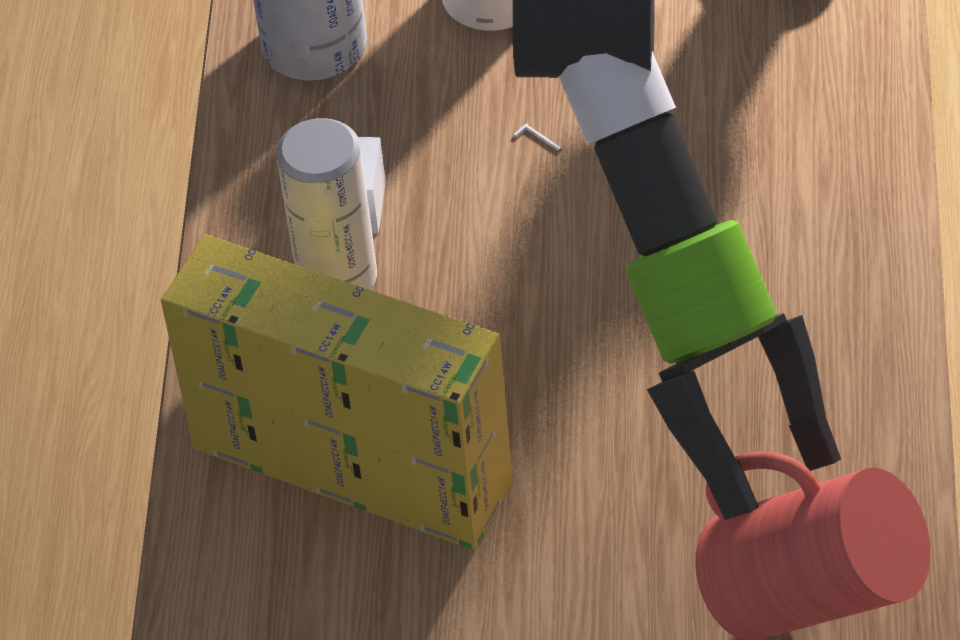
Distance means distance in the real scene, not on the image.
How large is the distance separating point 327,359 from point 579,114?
0.675ft

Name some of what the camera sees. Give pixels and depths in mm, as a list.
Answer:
- mug [812, 551]: 1821 mm
- hex key [537, 135]: 2173 mm

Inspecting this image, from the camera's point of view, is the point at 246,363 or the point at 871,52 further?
the point at 871,52

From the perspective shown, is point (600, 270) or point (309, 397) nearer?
point (309, 397)

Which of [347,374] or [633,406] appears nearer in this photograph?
[347,374]

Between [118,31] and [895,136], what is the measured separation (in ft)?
3.933

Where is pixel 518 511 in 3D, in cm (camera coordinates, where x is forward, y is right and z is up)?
(198.9, 2.4, -11.9)

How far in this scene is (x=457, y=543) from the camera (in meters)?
1.974

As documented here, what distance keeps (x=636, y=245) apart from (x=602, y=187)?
0.941 ft

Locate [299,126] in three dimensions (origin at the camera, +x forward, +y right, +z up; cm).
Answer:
(201.5, -11.4, 12.2)

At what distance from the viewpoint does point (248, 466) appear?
201.7 cm

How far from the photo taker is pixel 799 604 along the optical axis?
1.844 m

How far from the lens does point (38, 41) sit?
10.361 ft

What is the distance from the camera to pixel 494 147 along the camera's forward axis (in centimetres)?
217.2

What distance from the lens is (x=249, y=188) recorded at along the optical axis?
216.2cm

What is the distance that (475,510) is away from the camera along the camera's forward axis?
1946 mm

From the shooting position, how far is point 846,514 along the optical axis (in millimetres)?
1814

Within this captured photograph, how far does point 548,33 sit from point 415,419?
24.2 cm
